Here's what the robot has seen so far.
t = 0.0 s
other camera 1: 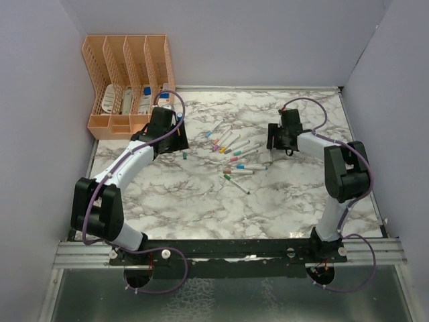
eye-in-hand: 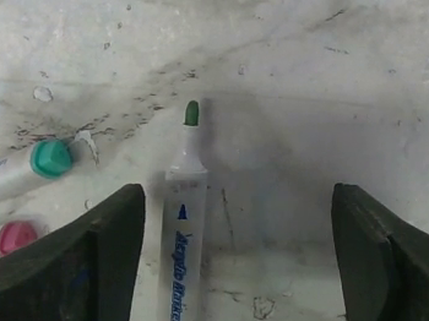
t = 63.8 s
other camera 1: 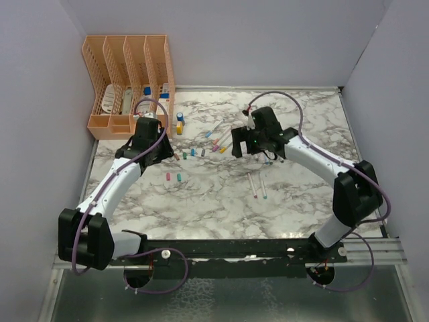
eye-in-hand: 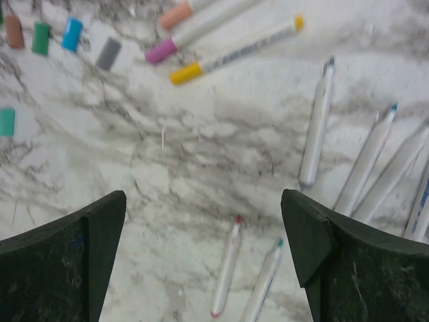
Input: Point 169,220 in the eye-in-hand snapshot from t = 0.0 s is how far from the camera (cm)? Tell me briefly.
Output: It's about 15.6 centimetres away.
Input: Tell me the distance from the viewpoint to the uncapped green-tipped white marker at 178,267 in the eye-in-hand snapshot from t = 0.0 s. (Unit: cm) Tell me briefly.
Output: Depth: 15.9 centimetres.
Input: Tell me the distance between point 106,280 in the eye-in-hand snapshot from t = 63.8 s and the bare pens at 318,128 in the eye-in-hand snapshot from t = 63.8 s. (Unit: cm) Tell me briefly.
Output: Straight line: 18.9 centimetres.
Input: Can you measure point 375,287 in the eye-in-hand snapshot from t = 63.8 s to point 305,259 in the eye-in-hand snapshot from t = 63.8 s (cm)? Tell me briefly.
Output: About 4.8 centimetres, straight-line.
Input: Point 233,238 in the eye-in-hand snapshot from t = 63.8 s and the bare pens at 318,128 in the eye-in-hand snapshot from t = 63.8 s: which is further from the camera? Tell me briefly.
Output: Point 233,238 in the eye-in-hand snapshot from t = 63.8 s, it's more distant.
